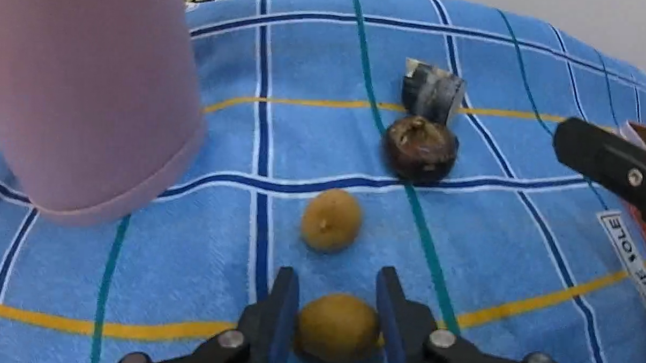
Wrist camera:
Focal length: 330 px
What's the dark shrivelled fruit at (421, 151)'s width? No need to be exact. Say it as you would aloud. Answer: four centimetres
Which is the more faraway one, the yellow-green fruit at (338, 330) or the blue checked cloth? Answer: the blue checked cloth
